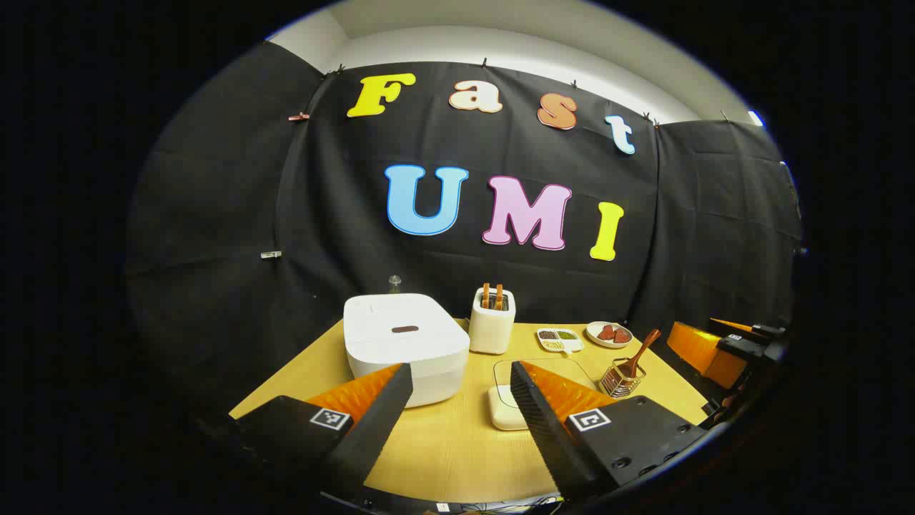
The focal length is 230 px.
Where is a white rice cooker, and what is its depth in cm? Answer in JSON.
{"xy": [404, 342], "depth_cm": 35.7}
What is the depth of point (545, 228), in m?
0.87
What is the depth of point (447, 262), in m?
0.89
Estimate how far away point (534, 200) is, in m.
0.85
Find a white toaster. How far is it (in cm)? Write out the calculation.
Location: (492, 320)
Opposite edges: (470, 315), (513, 322)
Size in the image = √((513 - 470)² + (322 - 315)²) = 44 px
Actual size ≈ 12.4 cm
Distance from the camera = focal length × actual size / size in the image = 230 × 12.4 / 44 = 64.8 cm
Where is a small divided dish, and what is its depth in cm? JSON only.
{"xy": [559, 337], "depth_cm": 69.6}
